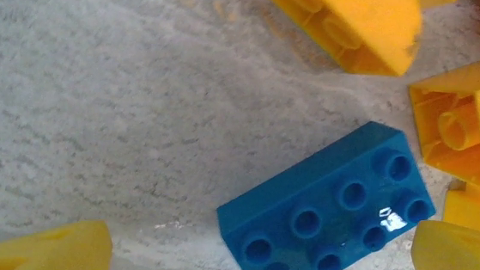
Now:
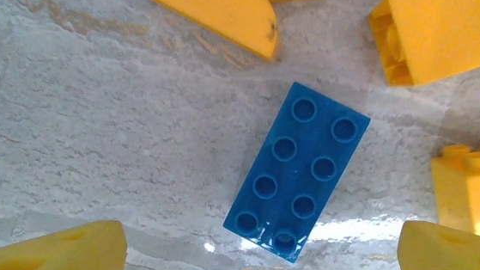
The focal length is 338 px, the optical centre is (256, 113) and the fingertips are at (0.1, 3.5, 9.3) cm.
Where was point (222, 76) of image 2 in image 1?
[282, 74]
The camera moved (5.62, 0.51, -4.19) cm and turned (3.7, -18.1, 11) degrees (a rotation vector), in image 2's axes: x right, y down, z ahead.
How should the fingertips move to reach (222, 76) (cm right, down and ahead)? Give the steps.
Match in image 1: (282, 74)
Lens distortion: small
Without the rotation = (282, 74) rotated by (-3.7, 18.1, -11) degrees = (388, 79)
Shift in x = 388 - 222 = 166 px
Pixels from centre = 388 - 256 = 132 px
Depth = (focal length * move right - pixels from centre * move ahead) / shift = (338 * 5.62 - 132 * (-4.19)) / 166 = (1899.56 - (-553.08)) / 166 = 2452.64 / 166 = 14.8 cm
Right of the camera = (x - centre x) * depth / focal length = (222 - 256) * 14.8 / 338 = -1.5 cm
Down from the camera = (y - centre y) * depth / focal length = (76 - 113) * 14.8 / 338 = -1.6 cm
From the fingertips = (right, down, depth) - fingertips = (-1.5, -1.6, 14.8) - (0.1, 3.5, 9.3) = (-1.6, -5.1, 5.5) cm
Between the fingers? no
